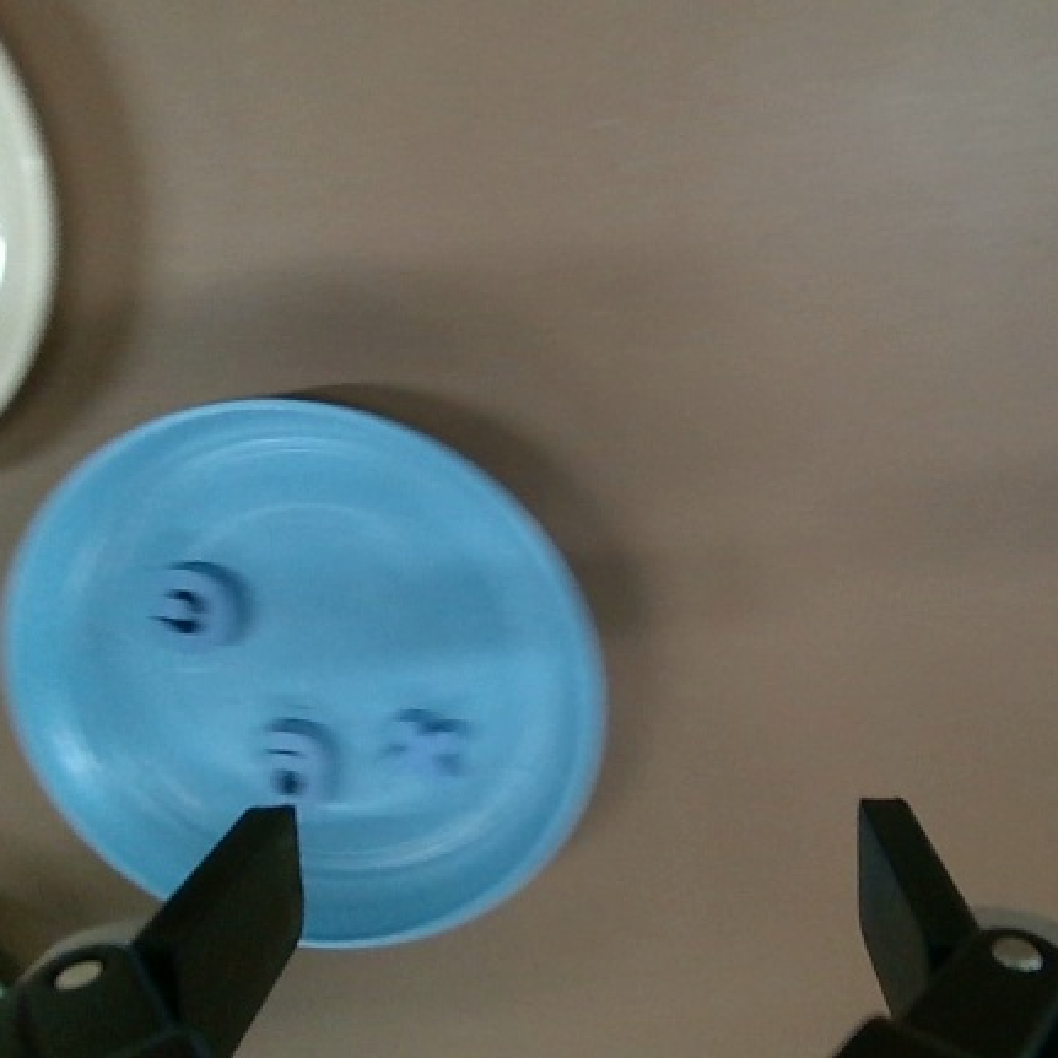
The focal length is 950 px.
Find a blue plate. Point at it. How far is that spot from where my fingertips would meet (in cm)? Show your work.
Where the fingertips would meet: pixel (578, 818), depth ≈ 16.4 cm
Blue plate: pixel (393, 592), depth ≈ 32.2 cm
Forward = object depth - fingertip depth = 32.2 - 16.4 = 15.8 cm
Right of the fingertips ≈ -7.3 cm
Down from the fingertips ≈ -1.9 cm
Distance = √(forward² + right² + down²) = √(15.8² + (-7.3)² + (-1.9)²) = 17.5 cm
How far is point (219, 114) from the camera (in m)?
0.29
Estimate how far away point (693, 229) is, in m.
0.29
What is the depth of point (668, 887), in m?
0.35
